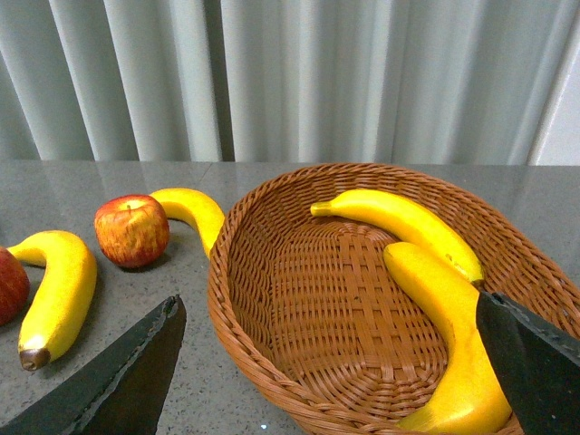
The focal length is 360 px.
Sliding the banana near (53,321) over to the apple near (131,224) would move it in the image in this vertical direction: up.
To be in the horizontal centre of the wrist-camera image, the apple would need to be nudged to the right.
